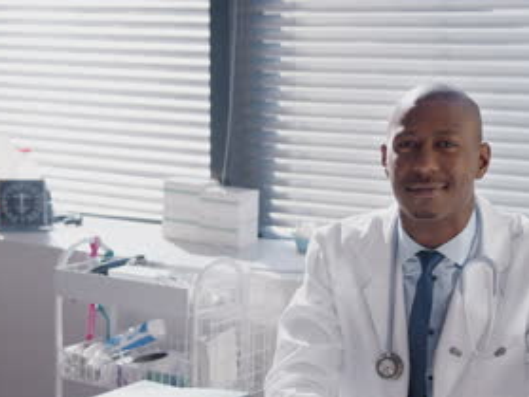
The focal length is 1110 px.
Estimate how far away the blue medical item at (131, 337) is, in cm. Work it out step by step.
Edges: (105, 347), (165, 324)
True span: about 15.2 cm
Apparent span = sqrt((165 - 105)^2 + (347 - 324)^2) = 64 px
Depth = focal length * true span / apparent span = 1110 * 15.2 / 64 = 263.6 cm
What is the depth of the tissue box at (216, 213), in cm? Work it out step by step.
Edges: (162, 213), (259, 213)
True span: about 26.3 cm
Apparent span = 259 - 162 = 97 px
Depth = focal length * true span / apparent span = 1110 * 26.3 / 97 = 301.0 cm
